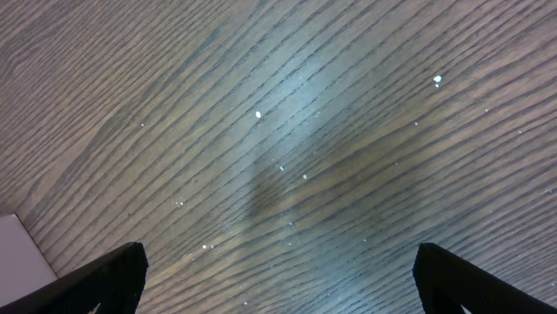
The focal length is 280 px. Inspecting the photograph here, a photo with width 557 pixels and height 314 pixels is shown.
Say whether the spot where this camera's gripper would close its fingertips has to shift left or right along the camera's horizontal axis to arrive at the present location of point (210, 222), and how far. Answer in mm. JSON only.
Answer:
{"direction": "left", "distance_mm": 49}

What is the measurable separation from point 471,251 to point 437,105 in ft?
0.318

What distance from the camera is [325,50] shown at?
0.185 meters

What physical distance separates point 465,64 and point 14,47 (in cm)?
33.2

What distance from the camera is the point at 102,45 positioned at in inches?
8.33

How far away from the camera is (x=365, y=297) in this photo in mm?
196

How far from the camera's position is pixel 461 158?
177mm

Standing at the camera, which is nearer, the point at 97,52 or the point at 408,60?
the point at 408,60

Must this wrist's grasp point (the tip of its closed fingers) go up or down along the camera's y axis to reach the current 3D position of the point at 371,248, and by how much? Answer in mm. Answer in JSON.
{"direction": "down", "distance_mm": 28}

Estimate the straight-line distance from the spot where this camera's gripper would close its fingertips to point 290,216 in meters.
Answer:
0.105

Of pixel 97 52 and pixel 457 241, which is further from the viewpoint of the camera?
pixel 97 52

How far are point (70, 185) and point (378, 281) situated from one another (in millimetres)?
248

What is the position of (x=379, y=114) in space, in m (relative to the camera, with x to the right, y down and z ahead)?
(0.067, -0.027, 0.183)

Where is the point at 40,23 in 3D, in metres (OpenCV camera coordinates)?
(-0.184, -0.104, 0.219)

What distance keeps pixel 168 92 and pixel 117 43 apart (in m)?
0.055

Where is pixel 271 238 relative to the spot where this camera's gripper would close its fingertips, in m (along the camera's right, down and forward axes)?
(-0.003, 0.024, 0.108)

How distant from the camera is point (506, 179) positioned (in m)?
0.174

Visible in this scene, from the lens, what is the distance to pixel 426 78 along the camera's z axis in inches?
6.92

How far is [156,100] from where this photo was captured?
0.208 meters

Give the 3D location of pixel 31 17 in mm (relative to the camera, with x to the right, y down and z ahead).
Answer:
(-192, -109, 220)

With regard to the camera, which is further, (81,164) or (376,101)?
(81,164)

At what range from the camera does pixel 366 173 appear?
188 mm

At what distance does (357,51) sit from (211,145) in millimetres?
118

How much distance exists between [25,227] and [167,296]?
139 millimetres

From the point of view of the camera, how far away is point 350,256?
0.195 meters
